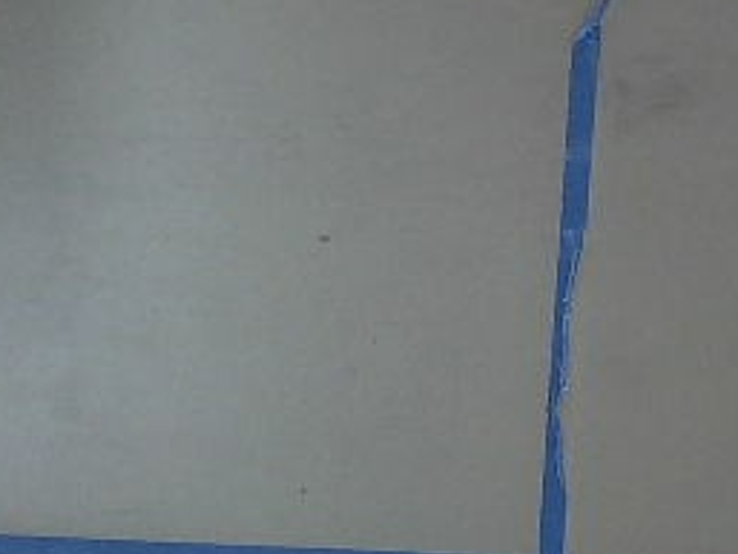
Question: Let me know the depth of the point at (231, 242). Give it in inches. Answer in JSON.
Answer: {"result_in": 19.9}

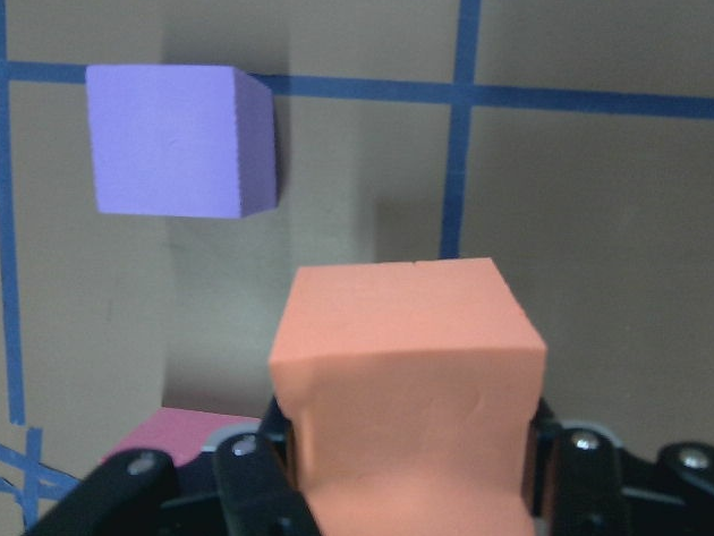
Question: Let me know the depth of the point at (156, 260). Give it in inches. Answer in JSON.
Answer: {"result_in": 11.1}

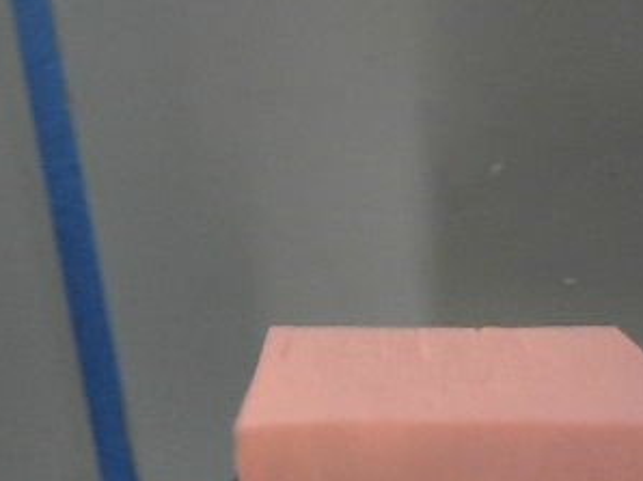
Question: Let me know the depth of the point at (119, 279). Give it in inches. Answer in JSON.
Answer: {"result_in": 10.2}

